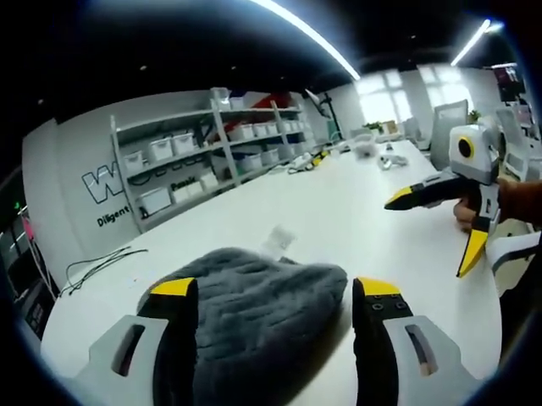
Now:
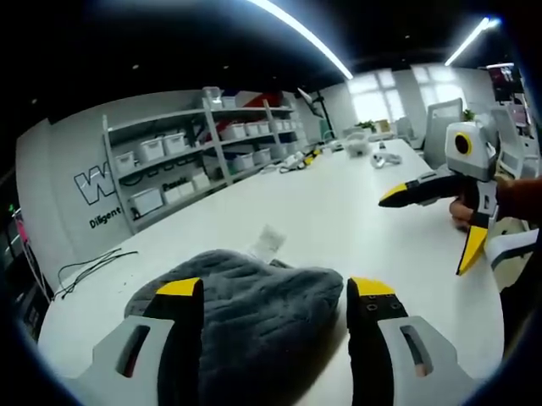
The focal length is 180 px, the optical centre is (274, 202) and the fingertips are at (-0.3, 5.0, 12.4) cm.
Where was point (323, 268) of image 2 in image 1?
[329, 264]
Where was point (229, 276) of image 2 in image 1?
[241, 271]
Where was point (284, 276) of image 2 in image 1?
[293, 272]
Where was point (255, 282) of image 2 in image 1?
[265, 278]
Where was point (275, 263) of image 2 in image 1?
[284, 260]
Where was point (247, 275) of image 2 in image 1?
[258, 271]
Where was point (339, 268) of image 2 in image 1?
[343, 265]
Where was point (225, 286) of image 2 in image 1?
[237, 281]
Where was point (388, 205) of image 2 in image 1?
[393, 208]
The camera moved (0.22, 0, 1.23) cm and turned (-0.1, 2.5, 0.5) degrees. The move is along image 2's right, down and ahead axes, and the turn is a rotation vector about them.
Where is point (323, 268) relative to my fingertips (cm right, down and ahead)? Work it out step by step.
Same point in image 1: (329, 264)
Lens distortion: small
With the camera's turn undone = (329, 264) rotated by (0.1, -2.5, -0.5) degrees = (321, 262)
Parallax in y = 262 - 268 = -6 px, too small to triangulate
Depth: about 14.6 cm
Right of the camera: about 4.3 cm
Down from the camera: about 5.8 cm
From the fingertips = (right, down, depth) - fingertips = (4.3, 5.8, 14.6) - (-0.3, 5.0, 12.4) = (4.6, 0.8, 2.2) cm
Would the fingertips close on that exact spot? no
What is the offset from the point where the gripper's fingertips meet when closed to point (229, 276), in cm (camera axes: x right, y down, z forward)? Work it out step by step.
Same point in image 1: (241, 271)
Lens distortion: small
With the camera's turn undone = (241, 271) rotated by (0.1, -2.5, -0.5) degrees = (233, 272)
Parallax in x = 233 - 229 = 4 px, too small to triangulate
Depth: about 16.5 cm
Right of the camera: about -4.5 cm
Down from the camera: about 7.4 cm
From the fingertips = (right, down, depth) - fingertips = (-4.5, 7.4, 16.5) - (-0.3, 5.0, 12.4) = (-4.2, 2.4, 4.1) cm
Would the fingertips close on that exact spot? no
